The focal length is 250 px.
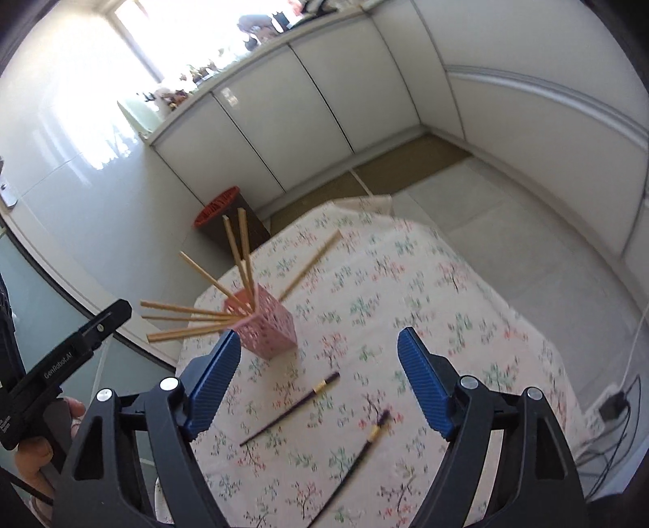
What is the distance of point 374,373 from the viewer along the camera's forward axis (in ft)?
0.966

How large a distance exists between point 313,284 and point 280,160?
0.902 meters

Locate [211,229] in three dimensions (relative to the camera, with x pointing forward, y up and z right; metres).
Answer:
(1.008, 0.169, -0.469)

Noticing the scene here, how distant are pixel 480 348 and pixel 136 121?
148.4 cm

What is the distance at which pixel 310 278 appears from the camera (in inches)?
18.51

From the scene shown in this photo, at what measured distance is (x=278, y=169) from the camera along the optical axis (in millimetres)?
1167

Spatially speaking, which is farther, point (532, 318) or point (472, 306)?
point (532, 318)

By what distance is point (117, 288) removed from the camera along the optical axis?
56.1 centimetres

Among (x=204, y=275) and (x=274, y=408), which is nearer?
(x=274, y=408)

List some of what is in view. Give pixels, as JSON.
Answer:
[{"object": "gold band", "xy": [320, 386]}]

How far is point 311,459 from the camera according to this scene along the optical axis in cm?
25.1

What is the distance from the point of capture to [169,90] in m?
1.130

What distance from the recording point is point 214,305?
0.580 metres

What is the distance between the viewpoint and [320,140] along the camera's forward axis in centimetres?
109.8

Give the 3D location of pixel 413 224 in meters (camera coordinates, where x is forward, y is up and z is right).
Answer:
(0.426, 0.080, 0.169)

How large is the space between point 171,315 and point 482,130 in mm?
1251

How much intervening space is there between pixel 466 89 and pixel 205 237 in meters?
1.265

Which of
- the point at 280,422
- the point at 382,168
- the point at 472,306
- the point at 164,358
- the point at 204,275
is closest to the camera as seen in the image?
the point at 472,306
